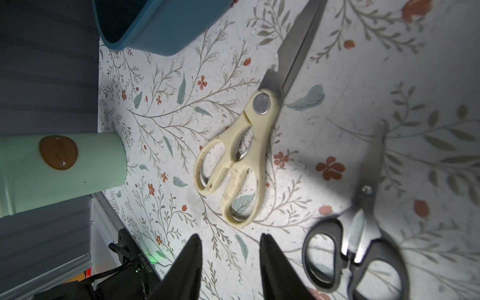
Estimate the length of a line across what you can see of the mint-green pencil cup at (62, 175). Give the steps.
Physical size ~ 9.4 cm
Endpoints: (61, 135), (63, 200)
Apparent size = sqrt((63 - 61)**2 + (200 - 135)**2) = 65 px
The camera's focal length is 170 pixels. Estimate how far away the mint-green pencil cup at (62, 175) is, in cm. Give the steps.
Distance from the camera = focal length * physical size / apparent size = 170 * 9.4 / 65 = 24.6 cm
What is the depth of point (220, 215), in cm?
18.8
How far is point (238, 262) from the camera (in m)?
0.178
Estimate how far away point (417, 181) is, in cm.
9.5
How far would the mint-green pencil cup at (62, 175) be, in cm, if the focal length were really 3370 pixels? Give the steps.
Distance from the camera = focal length * physical size / apparent size = 3370 * 9.4 / 65 = 487.4 cm
